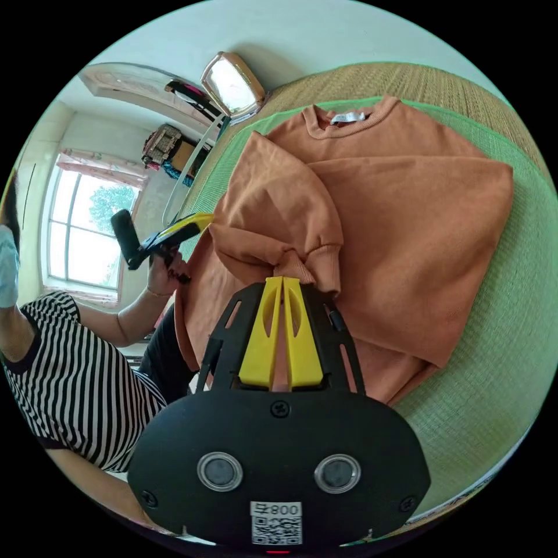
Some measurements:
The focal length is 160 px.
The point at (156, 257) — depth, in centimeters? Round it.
around 29 centimeters
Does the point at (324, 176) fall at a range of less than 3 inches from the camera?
no
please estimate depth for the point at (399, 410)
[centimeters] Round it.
around 12 centimeters
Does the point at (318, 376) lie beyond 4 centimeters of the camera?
yes
